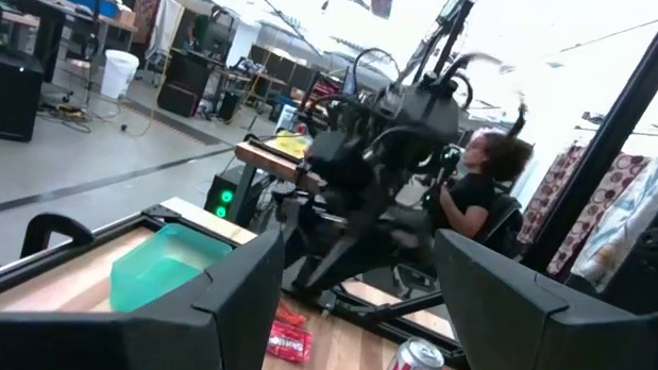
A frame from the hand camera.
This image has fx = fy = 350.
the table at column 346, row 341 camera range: 0.63 m.
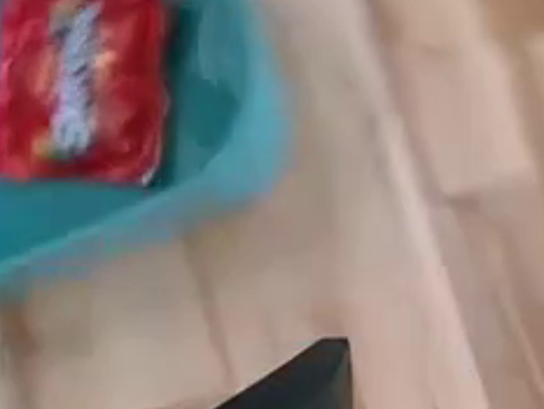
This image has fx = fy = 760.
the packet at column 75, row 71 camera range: 0.32 m.
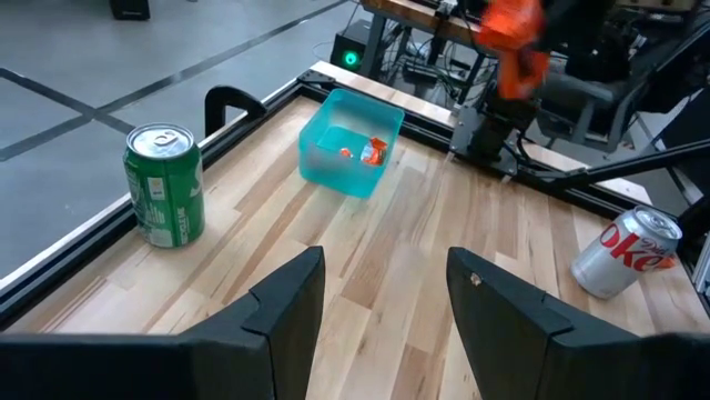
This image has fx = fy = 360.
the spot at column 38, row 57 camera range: 2.13 m.
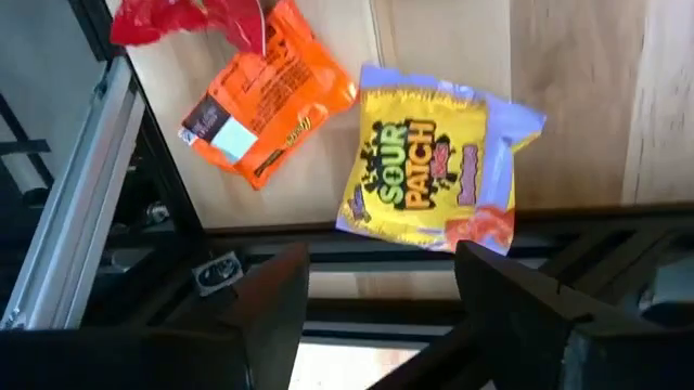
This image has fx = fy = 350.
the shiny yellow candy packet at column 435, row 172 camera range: 0.15 m.
